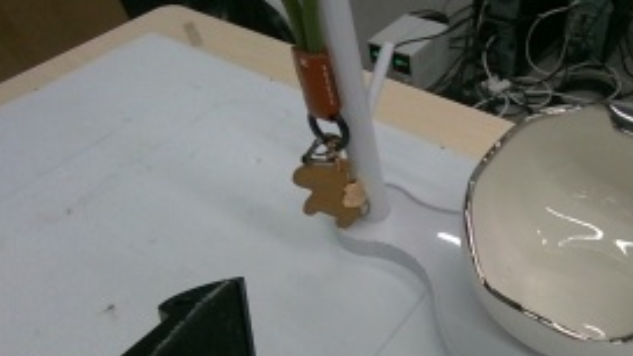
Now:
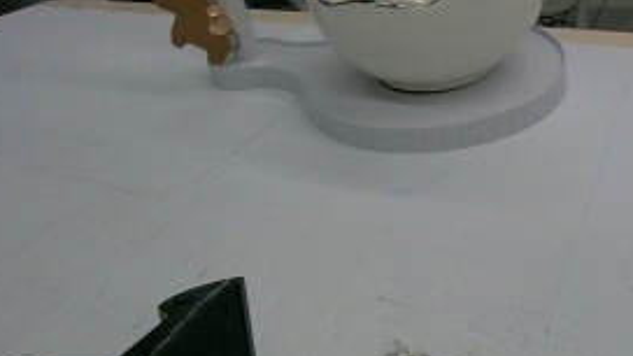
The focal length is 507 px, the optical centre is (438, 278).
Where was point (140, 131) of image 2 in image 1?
[263, 303]
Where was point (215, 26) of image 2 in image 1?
[349, 200]
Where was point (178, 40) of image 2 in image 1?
[309, 209]
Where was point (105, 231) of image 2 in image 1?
out of view
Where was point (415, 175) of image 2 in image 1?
out of view
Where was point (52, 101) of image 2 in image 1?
[174, 220]
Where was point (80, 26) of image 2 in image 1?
[198, 85]
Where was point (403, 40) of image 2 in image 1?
[565, 351]
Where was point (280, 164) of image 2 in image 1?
out of view
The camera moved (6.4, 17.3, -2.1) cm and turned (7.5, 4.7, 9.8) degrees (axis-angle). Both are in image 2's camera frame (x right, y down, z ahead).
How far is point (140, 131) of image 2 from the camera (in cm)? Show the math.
Same point in image 1: (263, 303)
Lens distortion: small
With the camera's turn undone = (263, 303) rotated by (-7.5, -4.7, -9.8) degrees = (224, 407)
Shift in y = 407 - 131 = 276 px
Pixels from centre = 407 - 278 = 129 px
Depth = (focal length · move down - pixels from centre · move ahead) / shift = (507 · 17.3 - 129 · (-2.1)) / 276 = (8771.1 - (-270.9)) / 276 = 9042 / 276 = 32.8 cm
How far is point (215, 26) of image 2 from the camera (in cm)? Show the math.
Same point in image 1: (349, 200)
Lens distortion: small
With the camera's turn undone = (349, 200) rotated by (-7.5, -4.7, -9.8) degrees = (300, 286)
Shift in y = 286 - 26 = 260 px
Pixels from centre = 286 - 278 = 8 px
Depth = (focal length · move down - pixels from centre · move ahead) / shift = (507 · 17.3 - 8 · (-2.1)) / 260 = (8771.1 - (-16.8)) / 260 = 8787.9 / 260 = 33.8 cm
